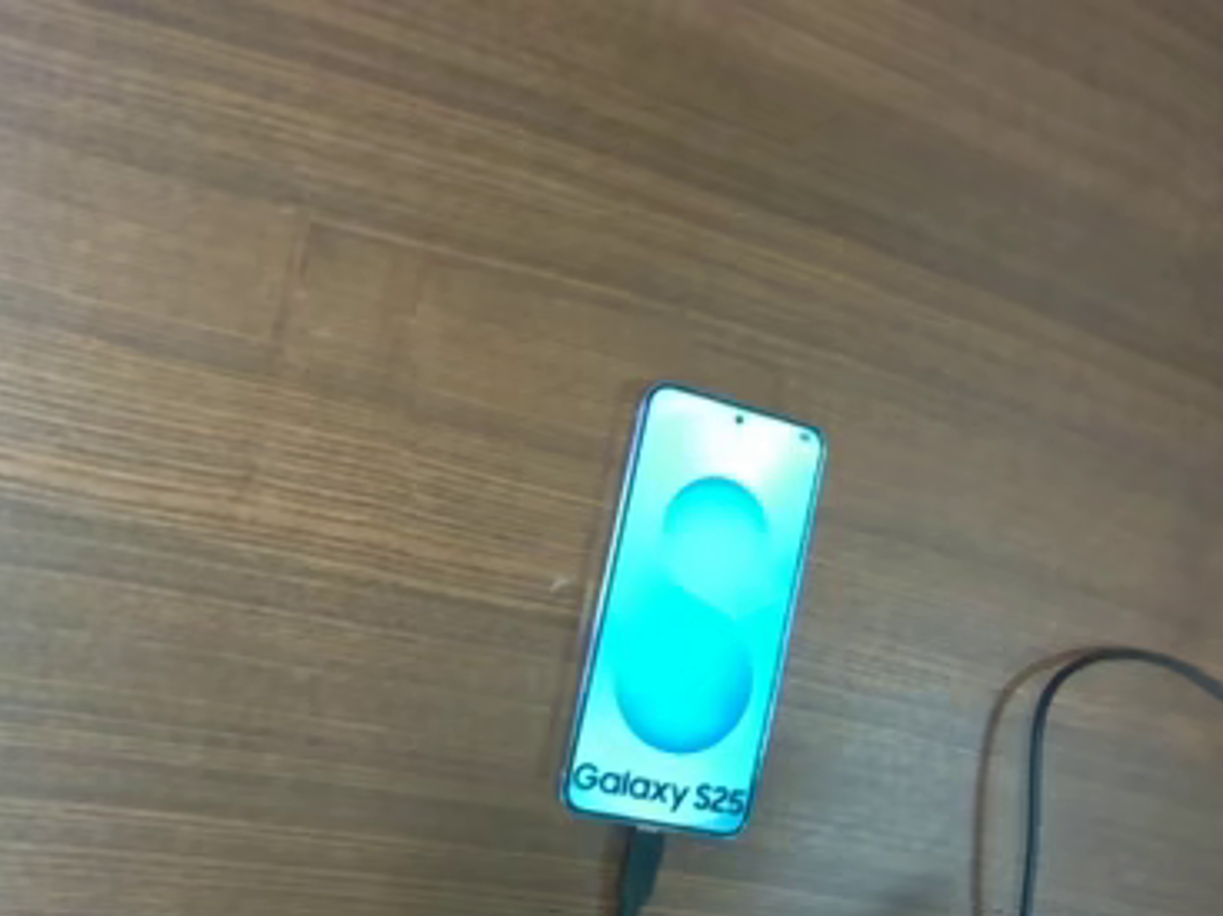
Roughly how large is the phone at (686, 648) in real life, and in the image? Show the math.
Real size ≈ 14.6 cm
Edges: (650, 824), (737, 403)
Size in pixels = √((737 − 650)² + (824 − 403)²) = 430 px
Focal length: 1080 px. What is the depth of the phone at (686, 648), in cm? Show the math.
Distance from the camera = focal length × real size / size in pixels = 1080 × 14.6 / 430 = 36.7 cm
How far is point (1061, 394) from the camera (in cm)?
42.3
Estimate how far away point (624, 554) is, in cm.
36.0
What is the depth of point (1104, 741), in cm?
43.6
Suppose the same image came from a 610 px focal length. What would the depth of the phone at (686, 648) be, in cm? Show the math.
Distance from the camera = focal length × real size / size in pixels = 610 × 14.6 / 430 = 20.7 cm
